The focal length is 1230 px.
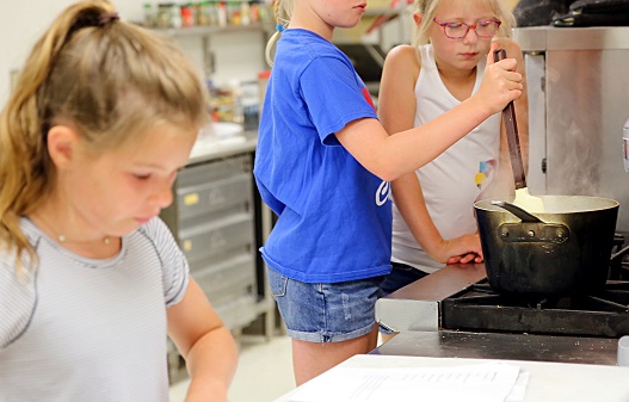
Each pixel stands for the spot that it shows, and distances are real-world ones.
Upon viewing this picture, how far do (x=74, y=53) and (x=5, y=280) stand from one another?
0.25 m

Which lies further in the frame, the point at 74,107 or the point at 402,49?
the point at 402,49

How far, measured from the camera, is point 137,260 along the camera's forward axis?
1428mm

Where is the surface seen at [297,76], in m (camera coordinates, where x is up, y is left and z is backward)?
(0.21, 0.03, -2.13)

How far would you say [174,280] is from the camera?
150 cm

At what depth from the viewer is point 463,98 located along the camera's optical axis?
2.40 m

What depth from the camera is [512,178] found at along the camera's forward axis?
2401 mm

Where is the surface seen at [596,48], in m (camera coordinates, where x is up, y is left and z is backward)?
(0.29, -0.54, -2.37)

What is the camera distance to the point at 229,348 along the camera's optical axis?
1.50 metres

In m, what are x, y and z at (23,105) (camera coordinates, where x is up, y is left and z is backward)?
(0.10, 0.31, -1.29)

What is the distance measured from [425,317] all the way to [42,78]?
788 millimetres

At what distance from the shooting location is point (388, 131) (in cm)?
241

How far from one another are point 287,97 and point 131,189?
35.9 inches

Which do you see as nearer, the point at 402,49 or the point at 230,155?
the point at 402,49

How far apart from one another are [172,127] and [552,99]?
129 centimetres

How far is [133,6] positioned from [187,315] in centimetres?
402

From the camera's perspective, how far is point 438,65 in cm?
242

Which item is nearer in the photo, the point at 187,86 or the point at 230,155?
the point at 187,86

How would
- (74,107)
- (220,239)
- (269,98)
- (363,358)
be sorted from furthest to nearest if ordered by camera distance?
(220,239) > (269,98) > (363,358) > (74,107)

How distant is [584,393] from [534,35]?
105 centimetres

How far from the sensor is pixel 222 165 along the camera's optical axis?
498 centimetres

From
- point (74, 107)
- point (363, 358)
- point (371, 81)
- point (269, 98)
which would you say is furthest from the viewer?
point (371, 81)

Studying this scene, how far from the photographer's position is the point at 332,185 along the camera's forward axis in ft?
7.07
